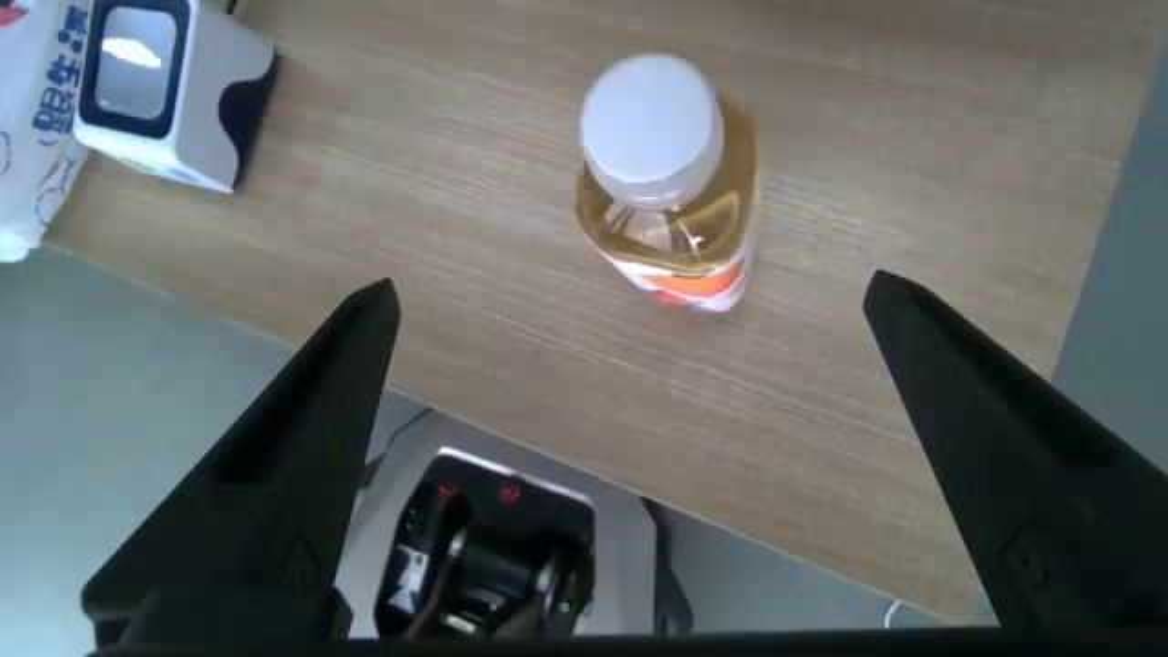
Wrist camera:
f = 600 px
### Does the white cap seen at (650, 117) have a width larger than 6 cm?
no

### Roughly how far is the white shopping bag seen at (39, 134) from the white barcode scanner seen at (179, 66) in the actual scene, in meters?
approx 0.15 m

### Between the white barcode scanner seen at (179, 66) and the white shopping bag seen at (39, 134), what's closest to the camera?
The white barcode scanner.

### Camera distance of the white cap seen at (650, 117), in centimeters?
About 17 cm.

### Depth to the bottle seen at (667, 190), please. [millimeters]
It's 176 mm away.

